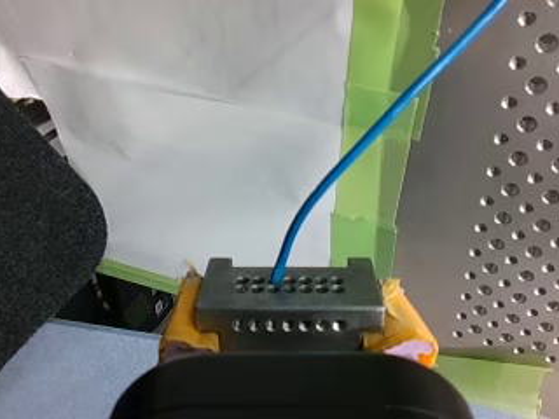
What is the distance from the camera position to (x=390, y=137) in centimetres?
29.3

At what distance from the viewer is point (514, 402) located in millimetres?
383

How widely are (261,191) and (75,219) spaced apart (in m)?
0.19

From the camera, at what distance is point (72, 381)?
19.55 inches

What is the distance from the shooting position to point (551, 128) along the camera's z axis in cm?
25.4

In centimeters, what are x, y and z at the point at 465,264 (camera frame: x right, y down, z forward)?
(11.6, 3.4, 32.8)

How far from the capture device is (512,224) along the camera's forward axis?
0.30m

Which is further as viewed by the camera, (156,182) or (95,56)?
(156,182)

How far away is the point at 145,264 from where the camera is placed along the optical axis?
0.48 metres

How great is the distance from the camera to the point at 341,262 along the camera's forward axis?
374mm

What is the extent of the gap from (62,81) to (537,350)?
15.41 inches

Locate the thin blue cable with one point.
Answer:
(379,131)

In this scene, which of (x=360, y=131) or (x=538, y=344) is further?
(x=538, y=344)

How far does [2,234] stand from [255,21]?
0.28m

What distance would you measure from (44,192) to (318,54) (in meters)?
0.28

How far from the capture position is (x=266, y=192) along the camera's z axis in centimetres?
36.1

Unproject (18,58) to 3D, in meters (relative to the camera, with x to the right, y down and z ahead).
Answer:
(-0.202, -0.116, 0.412)

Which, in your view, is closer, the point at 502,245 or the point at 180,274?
the point at 502,245
